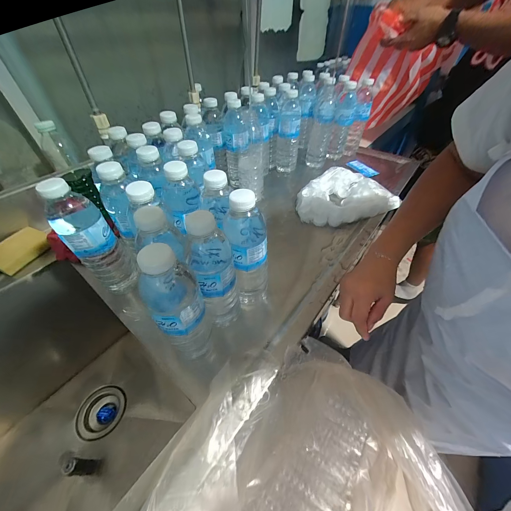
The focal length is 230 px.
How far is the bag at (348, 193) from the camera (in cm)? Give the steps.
Edges: (302, 222), (398, 196)
Actual size ≈ 25.3 cm
Size in pixels = √((398 - 302)² + (222 - 196)²) = 99 px
Depth = focal length × actual size / size in pixels = 230 × 25.3 / 99 = 58.8 cm
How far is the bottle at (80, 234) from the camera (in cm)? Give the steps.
Edges: (43, 180), (132, 286)
Actual size ≈ 21.4 cm
Size in pixels = √((132 - 43)² + (286 - 180)²) = 138 px
Depth = focal length × actual size / size in pixels = 230 × 21.4 / 138 = 35.7 cm
